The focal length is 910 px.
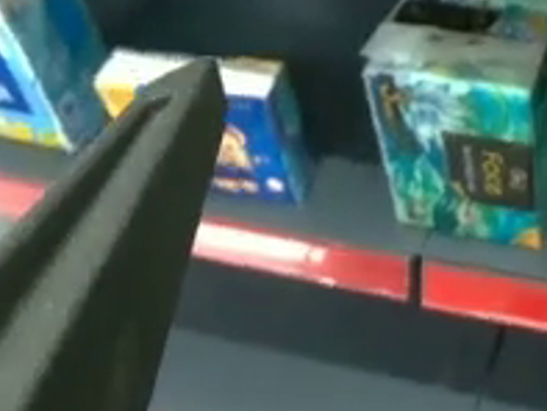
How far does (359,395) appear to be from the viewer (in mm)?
1064

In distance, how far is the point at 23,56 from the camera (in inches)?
33.79

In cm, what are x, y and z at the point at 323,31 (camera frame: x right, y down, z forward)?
(5.4, -18.5, 98.0)

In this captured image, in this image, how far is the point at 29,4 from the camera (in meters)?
0.853

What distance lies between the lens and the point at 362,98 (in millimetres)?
931

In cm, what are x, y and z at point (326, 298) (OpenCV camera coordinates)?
(7.0, 11.6, 117.1)

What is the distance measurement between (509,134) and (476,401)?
46.4 centimetres

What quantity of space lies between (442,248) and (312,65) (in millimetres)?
292

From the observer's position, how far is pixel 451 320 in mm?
1103

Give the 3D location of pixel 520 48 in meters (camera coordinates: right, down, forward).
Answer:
(0.180, -0.115, 0.645)

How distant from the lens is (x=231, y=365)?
3.711ft

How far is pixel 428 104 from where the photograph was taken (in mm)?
670

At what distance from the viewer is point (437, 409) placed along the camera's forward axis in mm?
1030

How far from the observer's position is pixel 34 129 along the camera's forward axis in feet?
3.053

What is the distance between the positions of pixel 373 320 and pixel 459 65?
0.541m

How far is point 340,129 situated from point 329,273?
15.9 centimetres
